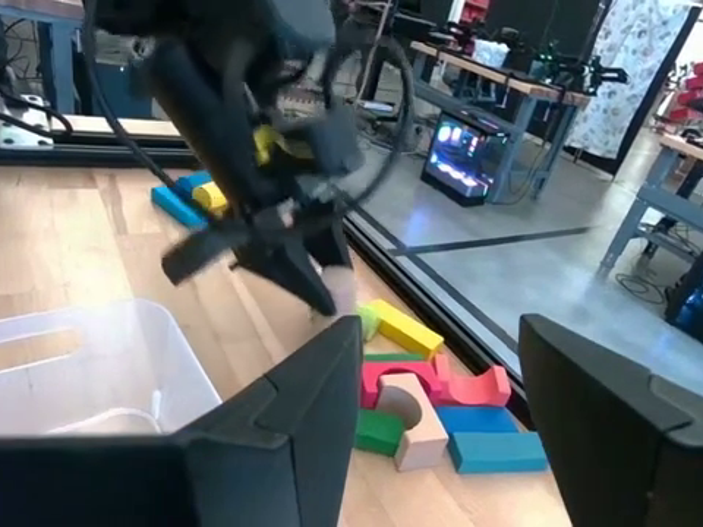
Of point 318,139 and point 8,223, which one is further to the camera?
point 8,223

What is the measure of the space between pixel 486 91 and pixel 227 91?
12.681ft

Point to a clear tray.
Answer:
[53, 372]

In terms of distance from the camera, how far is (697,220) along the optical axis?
2.50 meters

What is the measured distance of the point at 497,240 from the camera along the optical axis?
3023 millimetres

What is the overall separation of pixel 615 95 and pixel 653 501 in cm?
491.4

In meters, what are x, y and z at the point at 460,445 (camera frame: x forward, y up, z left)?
(0.331, -0.128, -0.077)

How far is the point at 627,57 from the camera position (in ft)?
12.94

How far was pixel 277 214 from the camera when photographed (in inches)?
12.71

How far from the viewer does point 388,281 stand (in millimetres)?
523

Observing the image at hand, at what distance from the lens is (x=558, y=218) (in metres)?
3.64

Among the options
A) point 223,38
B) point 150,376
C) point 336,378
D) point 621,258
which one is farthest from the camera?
point 621,258

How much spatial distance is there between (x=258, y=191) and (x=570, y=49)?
11.895 ft

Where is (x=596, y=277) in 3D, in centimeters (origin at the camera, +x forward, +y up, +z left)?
(285.7, -8.6, -152.4)

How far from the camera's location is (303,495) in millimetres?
72

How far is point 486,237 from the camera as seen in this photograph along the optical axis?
3.04 meters

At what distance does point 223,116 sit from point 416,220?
2772 mm

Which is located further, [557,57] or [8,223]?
[557,57]
